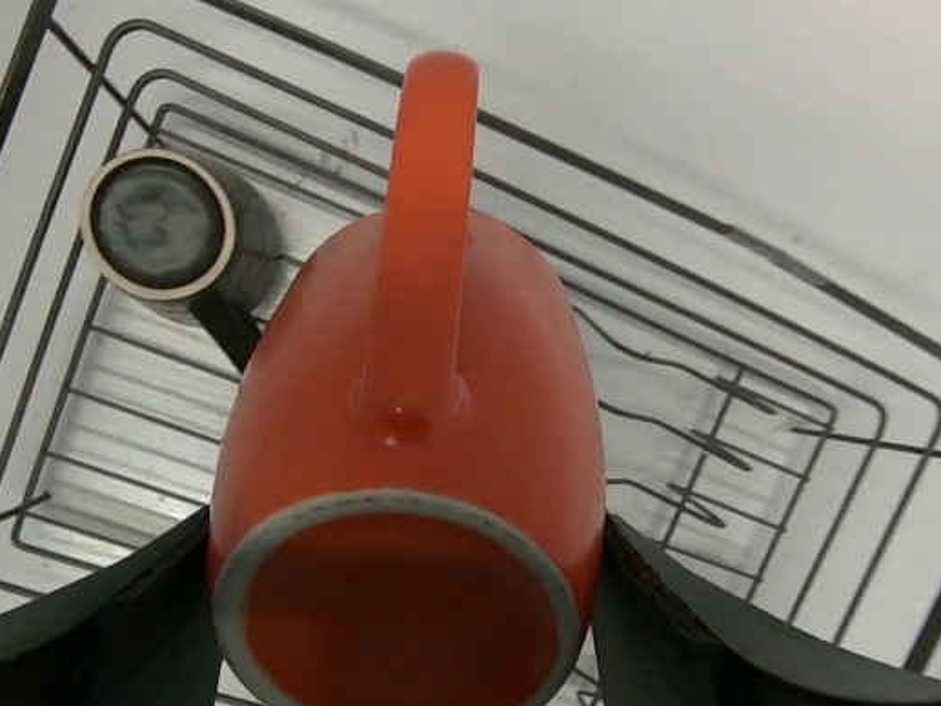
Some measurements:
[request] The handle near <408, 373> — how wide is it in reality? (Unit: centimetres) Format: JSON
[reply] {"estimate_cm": 1.3}
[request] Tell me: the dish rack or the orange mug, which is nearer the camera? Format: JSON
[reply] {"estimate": "orange mug"}
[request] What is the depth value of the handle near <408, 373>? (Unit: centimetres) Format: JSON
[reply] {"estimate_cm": 10.0}
